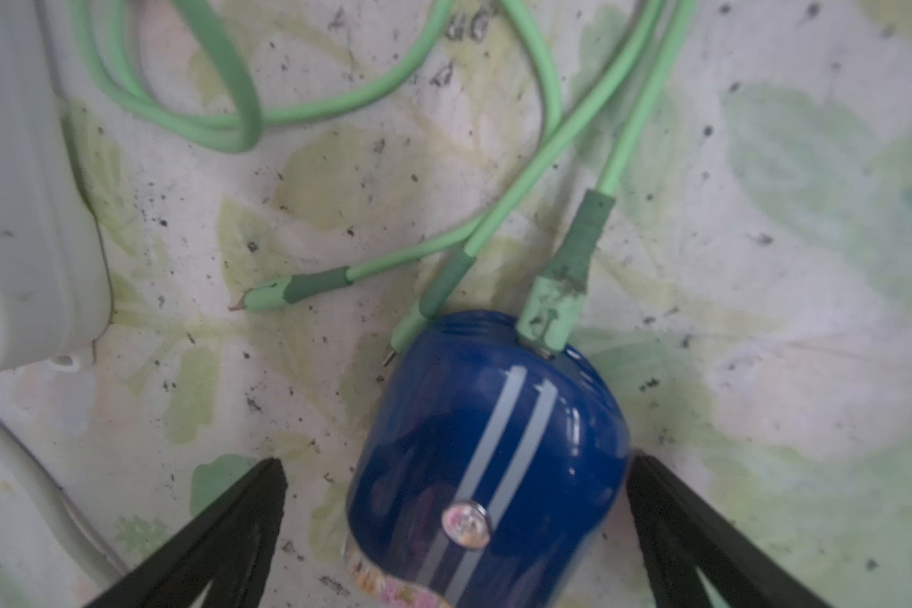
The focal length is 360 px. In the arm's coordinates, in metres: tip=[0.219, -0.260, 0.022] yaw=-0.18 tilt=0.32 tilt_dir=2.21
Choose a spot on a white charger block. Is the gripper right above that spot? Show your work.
White charger block: pixel (48, 265)
Spot straight below the gripper: (461, 481)
Error right in the picture: about -0.127 m
Error up in the picture: about 0.049 m
Picture right, in the arm's axes = (cos(yaw), sin(yaw)) = (cos(-0.18), sin(-0.18)) = (0.984, -0.179)
Picture up, in the arm's axes = (-sin(yaw), cos(yaw)) = (0.179, 0.984)
Move = error right * picture right + error up * picture up = -0.127 * (0.984, -0.179) + 0.049 * (0.179, 0.984) = (-0.116, 0.071) m
New position = tip + move = (0.219, -0.260) + (-0.116, 0.071) = (0.103, -0.189) m
Distance to move = sqrt((-0.116)^2 + 0.071^2) = 0.136 m
Lined up (within 0.02 m)? 0.136 >= 0.02, so no
